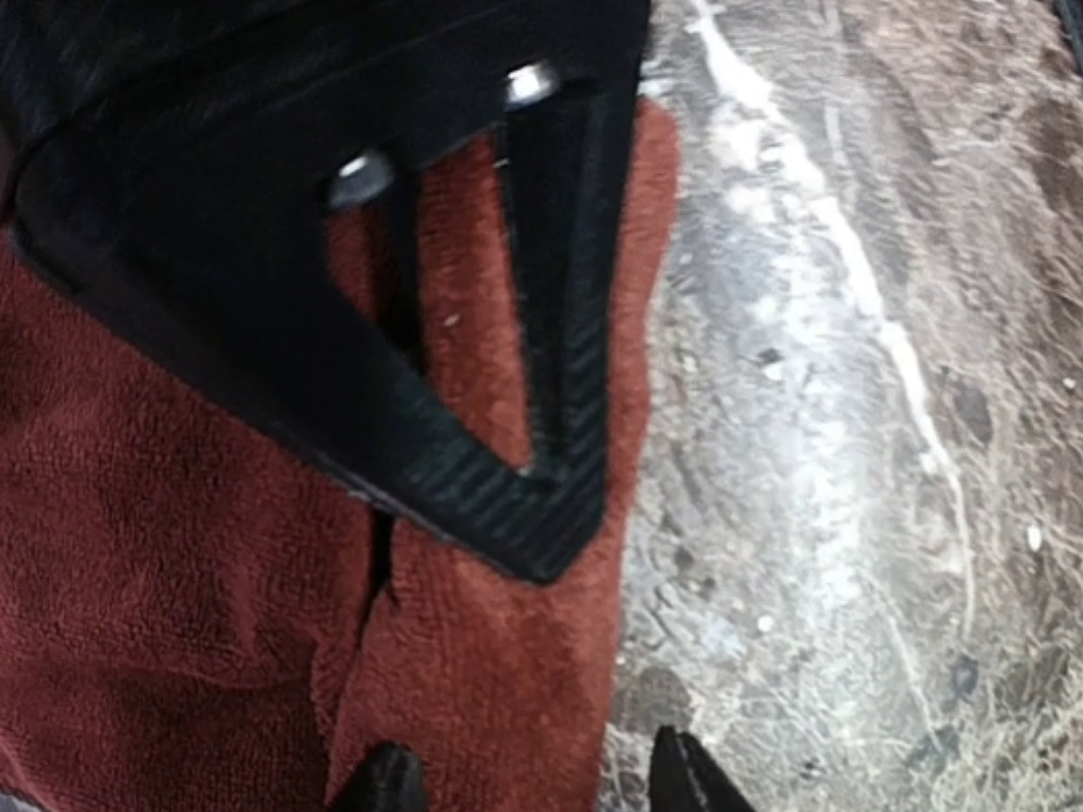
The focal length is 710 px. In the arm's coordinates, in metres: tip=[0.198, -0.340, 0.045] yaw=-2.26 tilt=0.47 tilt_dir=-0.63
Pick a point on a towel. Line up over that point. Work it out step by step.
Towel: at (145, 633)
Where the gripper would land: (536, 768)
Gap right in the picture ≈ -0.074 m
Gap up in the picture ≈ 0.011 m
Picture right, in the arm's axes = (cos(yaw), sin(yaw)) = (cos(-2.26), sin(-2.26)) = (-0.636, -0.772)
Picture up, in the arm's axes = (-sin(yaw), cos(yaw)) = (0.772, -0.636)
Move = gap right × picture right + gap up × picture up = -0.074 × (-0.636, -0.772) + 0.011 × (0.772, -0.636) = (0.056, 0.050) m
Target = tip + move = (0.198, -0.340) + (0.056, 0.050) = (0.254, -0.290) m
Length of the move = √(0.056² + 0.050²) = 0.075 m
Already lined up (within 0.02 m)? 0.075 ≥ 0.02, so no
